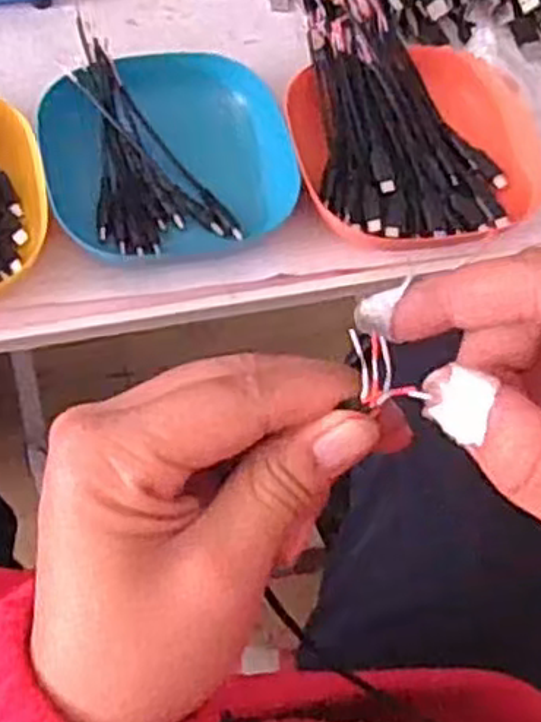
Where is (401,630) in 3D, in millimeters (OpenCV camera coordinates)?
(78, 161, 570)

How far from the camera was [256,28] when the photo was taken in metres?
0.588

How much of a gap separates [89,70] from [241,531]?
0.365 metres

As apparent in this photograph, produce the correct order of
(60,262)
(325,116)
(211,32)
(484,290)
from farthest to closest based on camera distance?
1. (211,32)
2. (325,116)
3. (60,262)
4. (484,290)

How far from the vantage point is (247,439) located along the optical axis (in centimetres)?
23.2

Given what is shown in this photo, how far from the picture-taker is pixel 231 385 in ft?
0.756

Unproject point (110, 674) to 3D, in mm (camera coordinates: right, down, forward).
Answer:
(-39, 76, 228)

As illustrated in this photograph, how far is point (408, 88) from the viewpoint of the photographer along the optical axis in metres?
0.538

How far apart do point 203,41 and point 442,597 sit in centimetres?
37.6

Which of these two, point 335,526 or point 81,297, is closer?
point 81,297

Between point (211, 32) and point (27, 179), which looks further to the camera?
point (211, 32)

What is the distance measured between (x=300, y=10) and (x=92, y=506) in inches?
18.15

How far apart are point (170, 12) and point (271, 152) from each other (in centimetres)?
15.2

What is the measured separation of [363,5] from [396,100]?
6.4 cm

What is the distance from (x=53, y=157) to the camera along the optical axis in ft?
1.639

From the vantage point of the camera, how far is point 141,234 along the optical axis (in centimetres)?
49.0

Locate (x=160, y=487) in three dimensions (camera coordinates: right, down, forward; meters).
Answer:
(-0.027, 0.031, 0.227)

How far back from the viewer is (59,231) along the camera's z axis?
1.558ft

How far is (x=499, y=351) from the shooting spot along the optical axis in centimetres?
23.3

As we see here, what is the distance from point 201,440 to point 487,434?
6.8cm

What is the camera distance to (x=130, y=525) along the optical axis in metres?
0.223

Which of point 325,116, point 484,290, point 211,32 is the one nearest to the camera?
point 484,290

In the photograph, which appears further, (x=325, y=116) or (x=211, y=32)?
(x=211, y=32)
